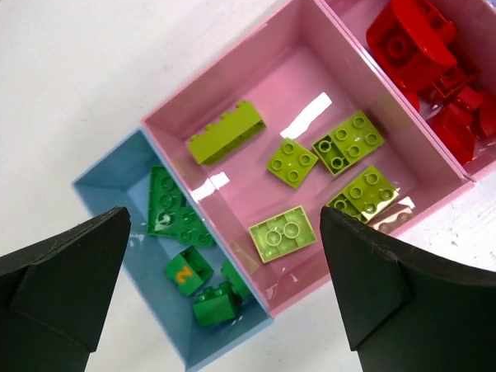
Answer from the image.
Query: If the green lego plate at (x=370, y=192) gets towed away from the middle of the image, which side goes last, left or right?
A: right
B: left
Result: B
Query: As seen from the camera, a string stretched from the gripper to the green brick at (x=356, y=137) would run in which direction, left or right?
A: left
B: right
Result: B
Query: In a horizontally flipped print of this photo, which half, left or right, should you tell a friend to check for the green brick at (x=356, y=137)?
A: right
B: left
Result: B
